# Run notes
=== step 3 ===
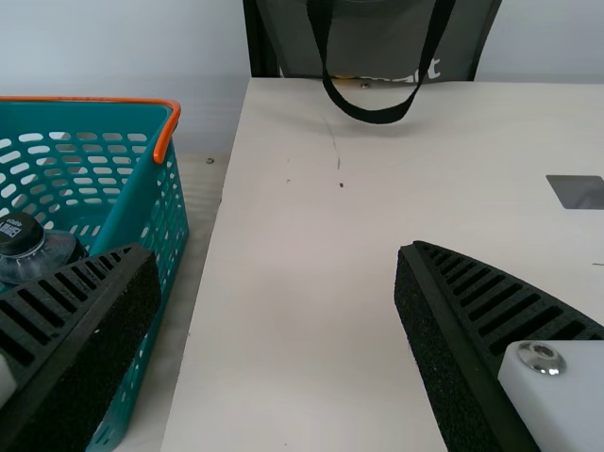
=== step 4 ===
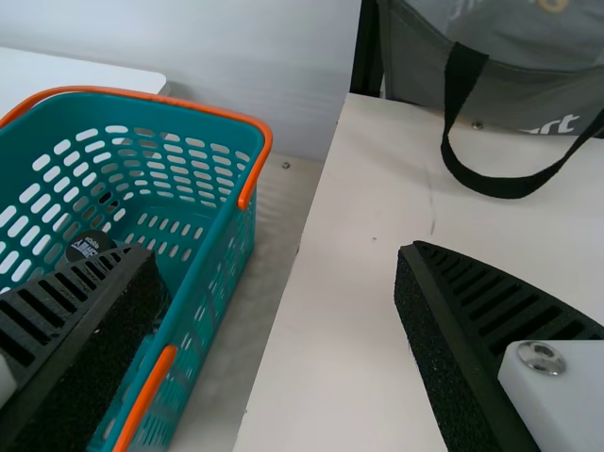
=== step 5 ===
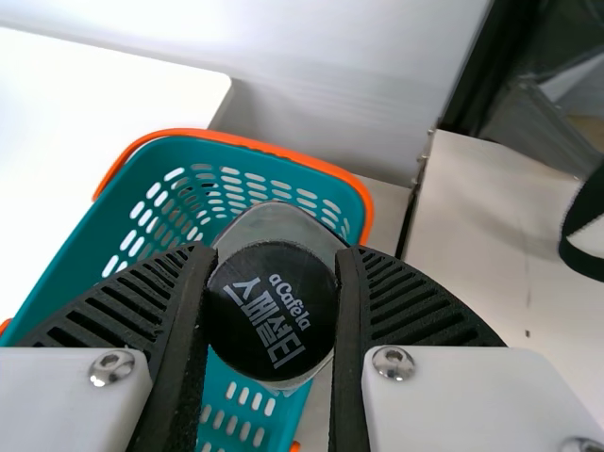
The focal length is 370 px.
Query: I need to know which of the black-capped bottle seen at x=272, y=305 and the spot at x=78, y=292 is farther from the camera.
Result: the spot at x=78, y=292
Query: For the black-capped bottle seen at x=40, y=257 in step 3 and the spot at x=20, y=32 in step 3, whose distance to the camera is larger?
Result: the spot at x=20, y=32 in step 3
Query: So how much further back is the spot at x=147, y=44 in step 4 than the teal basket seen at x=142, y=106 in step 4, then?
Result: 294 millimetres
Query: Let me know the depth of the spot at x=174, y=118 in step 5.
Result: 645 millimetres
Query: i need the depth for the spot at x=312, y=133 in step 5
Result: 827 millimetres
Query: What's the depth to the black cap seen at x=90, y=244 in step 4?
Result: 327 millimetres
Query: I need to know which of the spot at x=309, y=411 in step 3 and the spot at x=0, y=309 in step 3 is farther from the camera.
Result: the spot at x=309, y=411 in step 3
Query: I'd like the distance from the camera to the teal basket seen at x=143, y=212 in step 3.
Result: 344 millimetres
